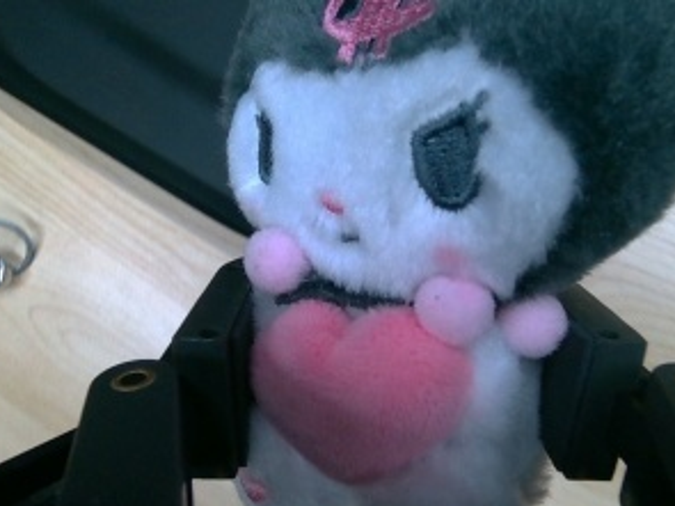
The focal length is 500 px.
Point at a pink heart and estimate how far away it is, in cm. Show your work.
Pixel: (360, 381)
Edges: (289, 308), (430, 449)
Span in pixels = √((430 - 289)² + (449 - 308)²) = 199 px
Physical span ≈ 3.1 cm
Distance = focal length × physical span / span in pixels = 500 × 3.1 / 199 = 7.8 cm
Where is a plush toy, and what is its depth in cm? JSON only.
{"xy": [467, 138], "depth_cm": 6.2}
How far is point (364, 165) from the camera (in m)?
0.069
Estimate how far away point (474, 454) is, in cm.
7.6
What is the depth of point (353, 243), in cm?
7.4
